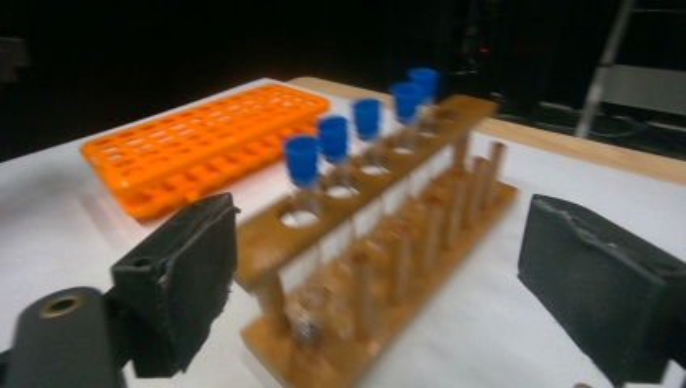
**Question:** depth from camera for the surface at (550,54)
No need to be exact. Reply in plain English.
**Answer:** The surface at (550,54) sits 1.4 m from the camera.

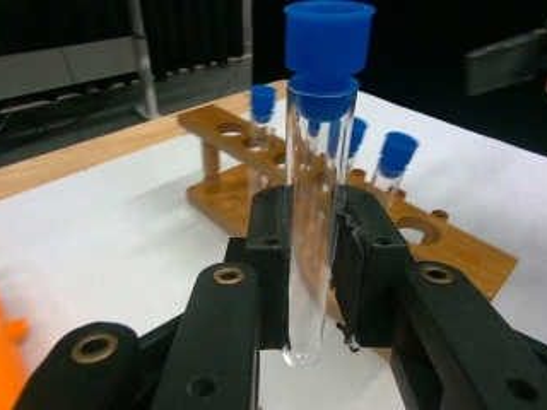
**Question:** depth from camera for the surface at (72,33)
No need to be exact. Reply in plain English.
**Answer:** The surface at (72,33) sits 1.8 m from the camera.

